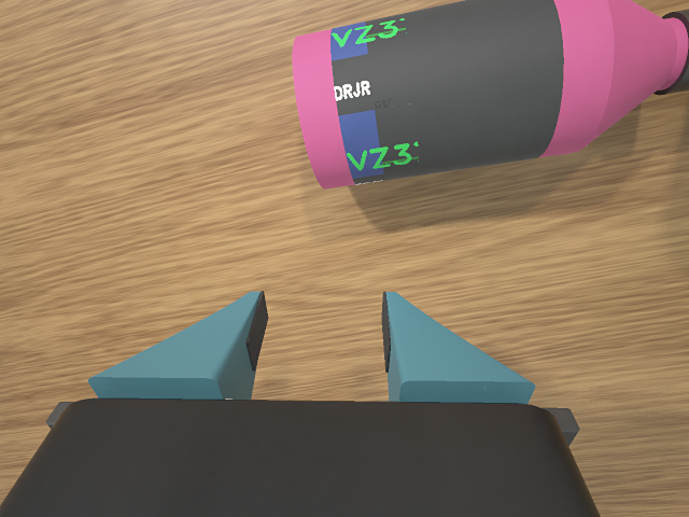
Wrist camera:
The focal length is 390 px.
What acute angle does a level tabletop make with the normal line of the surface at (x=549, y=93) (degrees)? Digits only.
79
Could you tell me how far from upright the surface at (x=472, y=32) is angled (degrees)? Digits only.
59
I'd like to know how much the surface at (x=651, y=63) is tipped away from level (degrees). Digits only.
33
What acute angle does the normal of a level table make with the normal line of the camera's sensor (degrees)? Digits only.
20
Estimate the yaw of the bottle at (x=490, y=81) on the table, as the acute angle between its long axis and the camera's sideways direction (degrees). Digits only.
9
